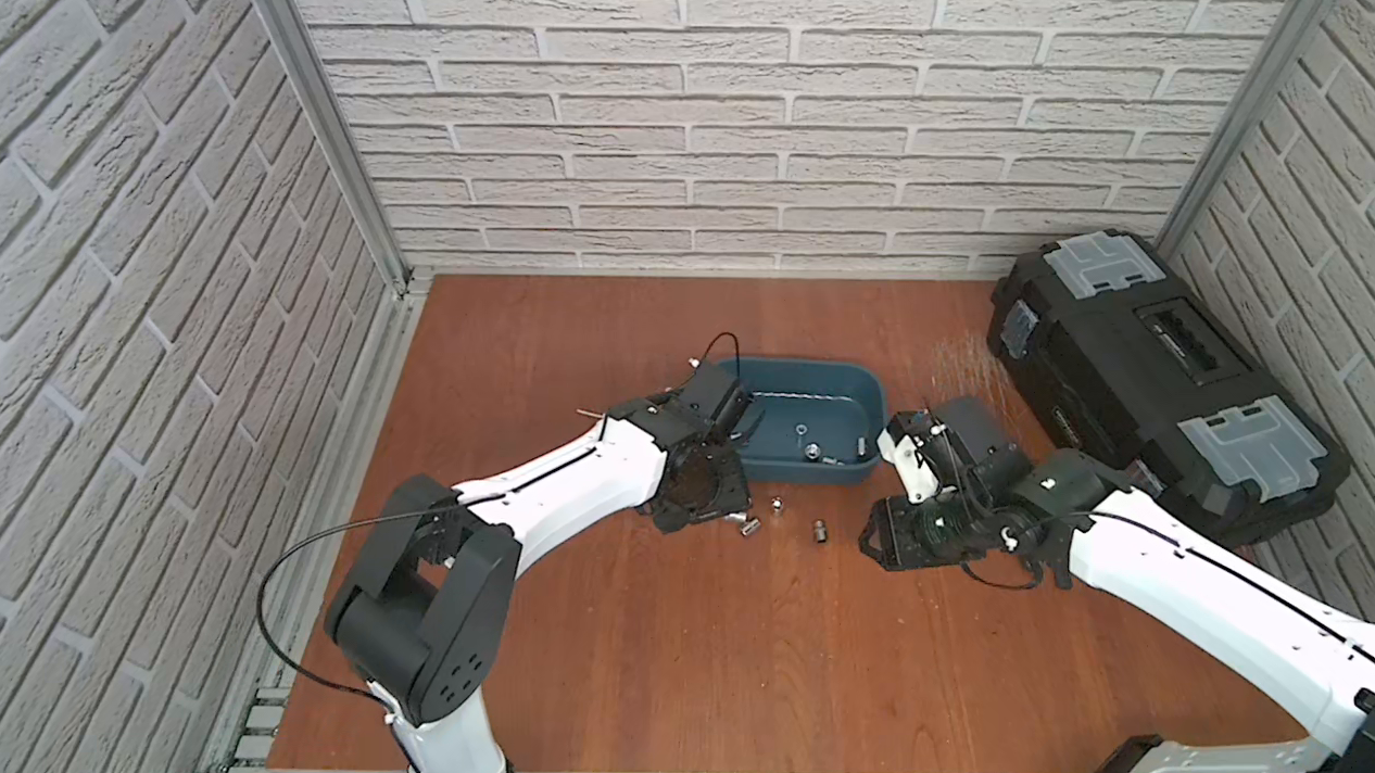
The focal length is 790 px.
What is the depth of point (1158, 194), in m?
1.149
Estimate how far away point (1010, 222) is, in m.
1.193
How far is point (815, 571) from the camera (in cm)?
93.1
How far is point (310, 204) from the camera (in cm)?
102.2
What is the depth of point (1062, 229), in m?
1.191
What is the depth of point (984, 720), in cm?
82.9
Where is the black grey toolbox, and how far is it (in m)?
(1110, 353), 0.930 m
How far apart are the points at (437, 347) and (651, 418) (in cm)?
60.6
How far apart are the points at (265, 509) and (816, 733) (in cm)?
68.4
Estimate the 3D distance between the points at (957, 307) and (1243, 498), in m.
0.494
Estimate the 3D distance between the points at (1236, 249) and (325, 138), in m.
1.228
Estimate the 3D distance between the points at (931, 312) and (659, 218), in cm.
43.6
